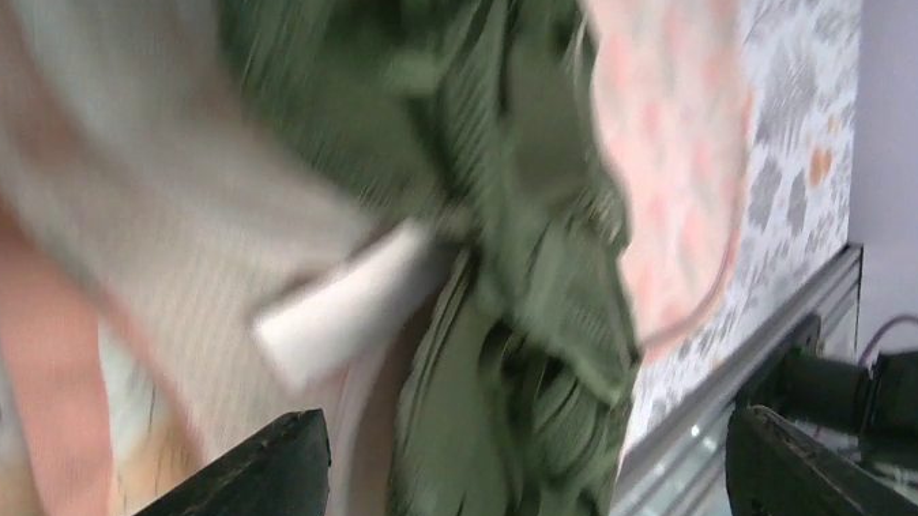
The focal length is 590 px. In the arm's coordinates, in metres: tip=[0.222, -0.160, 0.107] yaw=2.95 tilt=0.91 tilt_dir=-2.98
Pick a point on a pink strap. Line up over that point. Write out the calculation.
Pink strap: pixel (44, 311)
Where the gripper would land: (265, 329)
Error right in the image ≈ -0.043 m
Error up in the image ≈ 0.014 m
Image right, in the arm's axes = (cos(yaw), sin(yaw)) = (cos(2.95), sin(2.95)) = (-0.982, 0.190)
Image up, in the arm's axes = (-sin(yaw), cos(yaw)) = (-0.190, -0.982)
Move = error right × image right + error up × image up = -0.043 × (-0.982, 0.190) + 0.014 × (-0.190, -0.982) = (0.040, -0.022) m
Target = tip + move = (0.222, -0.160) + (0.040, -0.022) = (0.262, -0.182) m
Distance to move = √(0.040² + (-0.022)²) = 0.046 m
Lined up already (within 0.02 m)? 0.046 ≥ 0.02, so no
